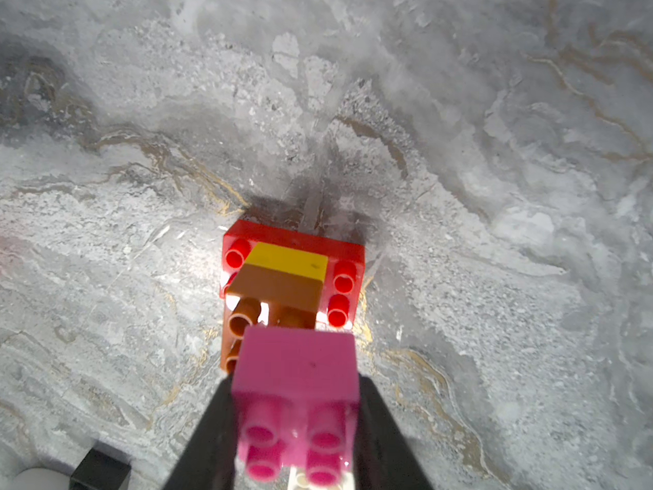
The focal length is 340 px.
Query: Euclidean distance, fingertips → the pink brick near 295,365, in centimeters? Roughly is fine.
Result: 1 centimeter
